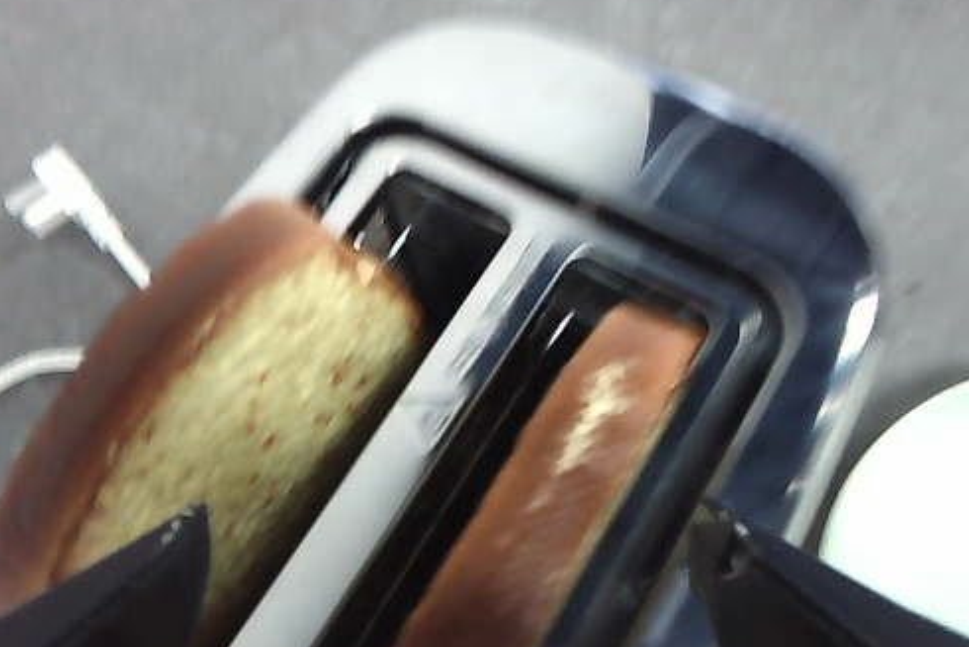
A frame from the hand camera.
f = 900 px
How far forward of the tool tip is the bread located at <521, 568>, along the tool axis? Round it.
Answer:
About 0.01 meters
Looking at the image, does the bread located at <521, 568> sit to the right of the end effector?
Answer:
Yes
